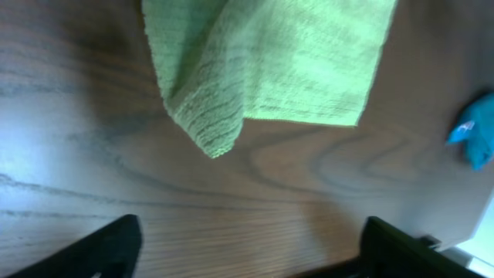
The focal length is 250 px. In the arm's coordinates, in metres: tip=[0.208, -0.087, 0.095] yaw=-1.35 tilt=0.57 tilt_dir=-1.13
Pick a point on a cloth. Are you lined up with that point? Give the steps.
Cloth: at (259, 59)
Spot straight below the gripper: (168, 142)
Offset right in the image ~ 0.079 m
Offset up in the image ~ 0.058 m
Image right, in the arm's axes = (cos(yaw), sin(yaw)) = (cos(-1.35), sin(-1.35)) = (0.219, -0.976)
Image up, in the arm's axes = (-sin(yaw), cos(yaw)) = (0.976, 0.219)
Move = offset right * image right + offset up * image up = 0.079 * (0.219, -0.976) + 0.058 * (0.976, 0.219) = (0.074, -0.064) m
Goal = tip + move = (0.208, -0.087) + (0.074, -0.064) = (0.282, -0.151) m
Distance to move = sqrt(0.074**2 + (-0.064)**2) = 0.098 m
Lined up (within 0.02 m)? 0.098 >= 0.02, so no
